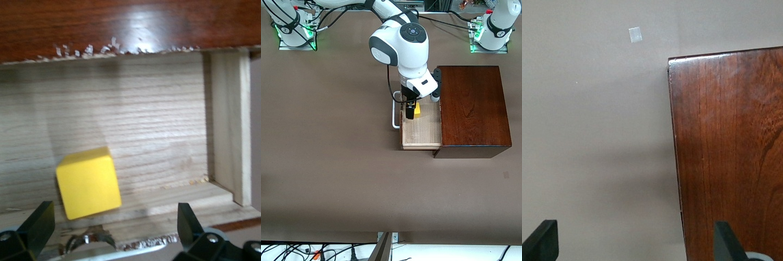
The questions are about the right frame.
> Is the box at (760,158) to the gripper's left or to its right?
right
> How far forward is the box at (760,158), measured from the fingertips along where the gripper points in inches? Roughly is fine.
9 in
